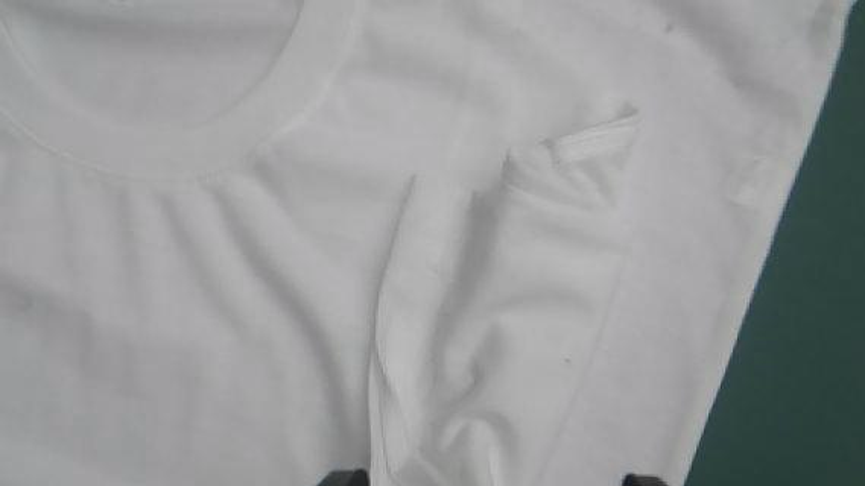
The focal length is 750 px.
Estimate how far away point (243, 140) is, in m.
0.285
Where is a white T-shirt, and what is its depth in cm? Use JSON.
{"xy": [320, 236], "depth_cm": 28.5}
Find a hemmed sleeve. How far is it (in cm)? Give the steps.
Location: (497, 284)
Edge pixels: (370, 384), (568, 414)
Size in the image = sqrt((568 - 370)^2 + (414 - 384)^2) = 200 px
Actual size: about 8.0 cm
Distance = focal length * actual size / size in the image = 750 * 8.0 / 200 = 30.0 cm
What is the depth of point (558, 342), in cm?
29.9
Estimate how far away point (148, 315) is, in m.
0.294
